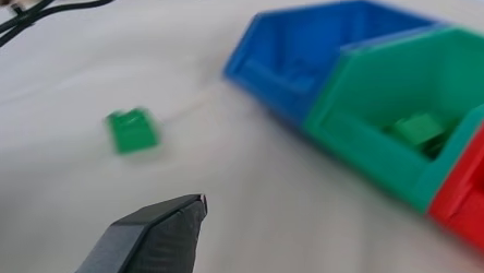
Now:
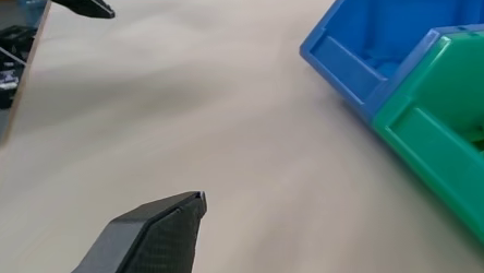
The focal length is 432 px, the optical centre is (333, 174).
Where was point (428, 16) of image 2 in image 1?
[326, 34]
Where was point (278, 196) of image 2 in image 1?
[241, 195]
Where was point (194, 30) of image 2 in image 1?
[109, 64]
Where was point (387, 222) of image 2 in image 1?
[330, 199]
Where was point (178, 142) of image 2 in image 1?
[139, 168]
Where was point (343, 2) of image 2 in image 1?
[255, 30]
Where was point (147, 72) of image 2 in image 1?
[82, 110]
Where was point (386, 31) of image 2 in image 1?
[292, 48]
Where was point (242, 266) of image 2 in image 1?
[232, 251]
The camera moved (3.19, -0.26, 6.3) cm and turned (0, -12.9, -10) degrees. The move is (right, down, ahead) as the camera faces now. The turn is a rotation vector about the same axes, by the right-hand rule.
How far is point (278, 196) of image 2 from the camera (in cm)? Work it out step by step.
Same point in image 1: (241, 195)
Lens distortion: small
Without the rotation = (241, 195) rotated by (0, 12.9, 10) degrees = (337, 187)
Parallax in x = 337 - 278 = 59 px
Pixels from centre = 337 - 333 = 4 px
Depth = (focal length * move right - pixels from centre * move ahead) / parallax = (432 * 3.19 - 4 * 6.3) / 59 = (1378.08 - 25.2) / 59 = 1352.88 / 59 = 22.9 cm
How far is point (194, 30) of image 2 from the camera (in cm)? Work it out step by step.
Same point in image 1: (109, 64)
Lens distortion: small
Without the rotation = (109, 64) rotated by (0, 12.9, 10) degrees = (241, 46)
Parallax in x = 241 - 194 = 47 px
Pixels from centre = 241 - 333 = -92 px
Depth = (focal length * move right - pixels from centre * move ahead) / parallax = (432 * 3.19 - (-92) * 6.3) / 47 = (1378.08 - (-579.6)) / 47 = 1957.68 / 47 = 41.7 cm
